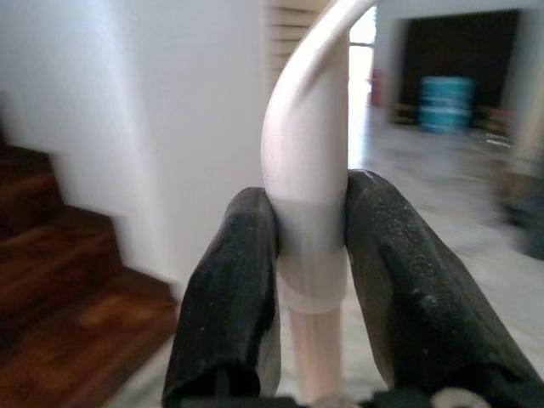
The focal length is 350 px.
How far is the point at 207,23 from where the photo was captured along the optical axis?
895 millimetres

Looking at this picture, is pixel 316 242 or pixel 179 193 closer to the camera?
pixel 316 242

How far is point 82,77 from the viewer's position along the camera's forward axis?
0.79 meters

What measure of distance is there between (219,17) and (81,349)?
906mm

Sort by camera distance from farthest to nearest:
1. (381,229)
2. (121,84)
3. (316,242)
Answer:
(121,84)
(316,242)
(381,229)

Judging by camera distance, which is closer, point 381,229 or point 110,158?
point 381,229

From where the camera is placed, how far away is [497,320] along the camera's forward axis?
2.90 inches

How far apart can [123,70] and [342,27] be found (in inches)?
32.39

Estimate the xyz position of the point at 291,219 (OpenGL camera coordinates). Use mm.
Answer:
(5, -6, -86)

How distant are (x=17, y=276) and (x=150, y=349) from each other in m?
0.36

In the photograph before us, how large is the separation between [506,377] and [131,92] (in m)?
0.85

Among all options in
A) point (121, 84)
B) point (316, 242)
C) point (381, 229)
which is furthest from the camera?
point (121, 84)

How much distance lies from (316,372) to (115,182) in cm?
84.6

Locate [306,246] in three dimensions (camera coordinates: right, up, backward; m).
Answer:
(0.009, -0.013, -0.089)

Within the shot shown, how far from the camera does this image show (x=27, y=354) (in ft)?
2.65

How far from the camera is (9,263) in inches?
33.99

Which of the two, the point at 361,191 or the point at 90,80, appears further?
the point at 90,80

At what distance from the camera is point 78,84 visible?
79.7 centimetres

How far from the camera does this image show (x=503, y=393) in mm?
63

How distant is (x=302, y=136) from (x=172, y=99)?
2.766 ft

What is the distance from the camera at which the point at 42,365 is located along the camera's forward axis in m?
0.78

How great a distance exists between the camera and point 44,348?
0.81 metres

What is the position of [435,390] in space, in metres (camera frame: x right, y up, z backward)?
(0.033, -0.040, -0.070)
